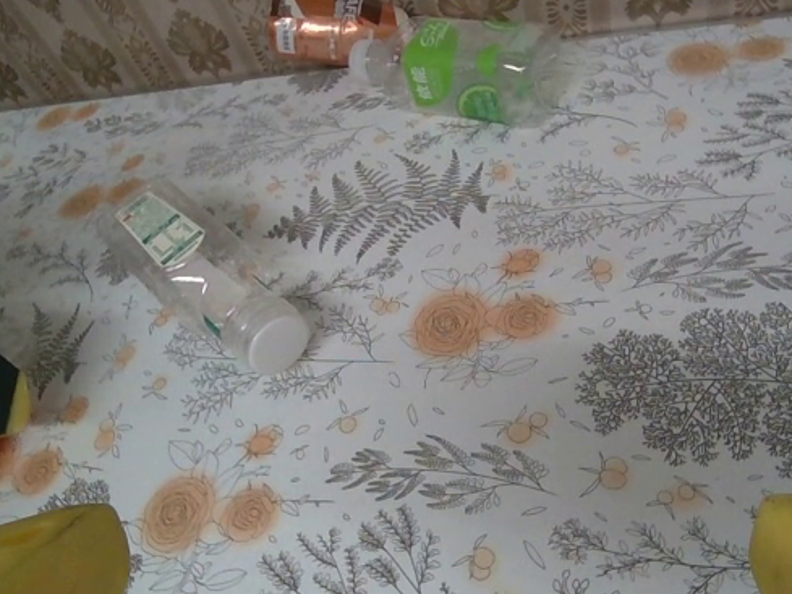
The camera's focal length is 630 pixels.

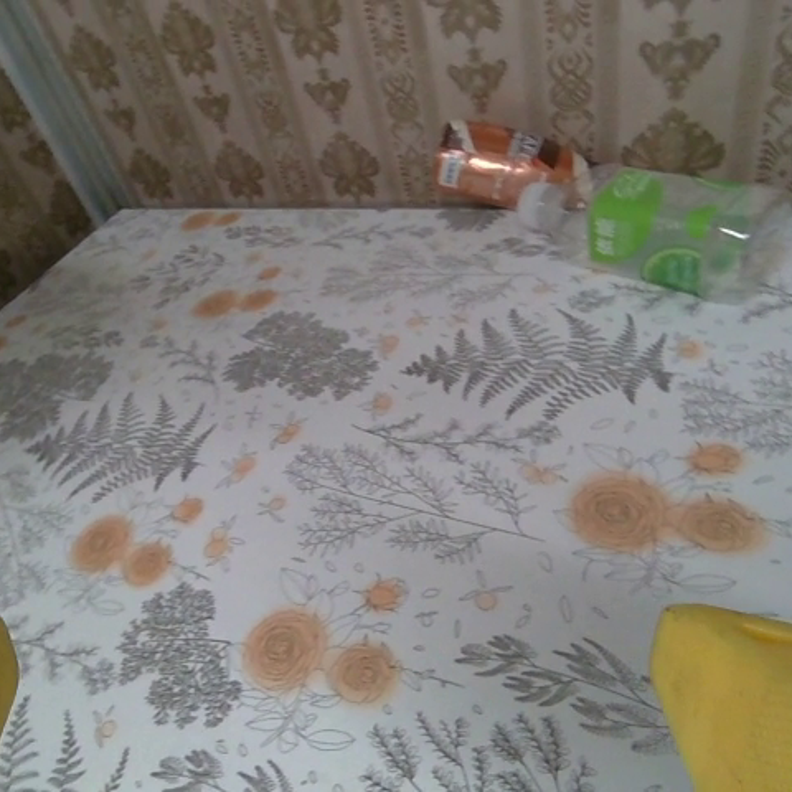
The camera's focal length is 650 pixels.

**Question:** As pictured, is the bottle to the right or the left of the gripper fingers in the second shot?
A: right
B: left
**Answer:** A

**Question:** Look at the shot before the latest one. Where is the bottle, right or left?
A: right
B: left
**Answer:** B

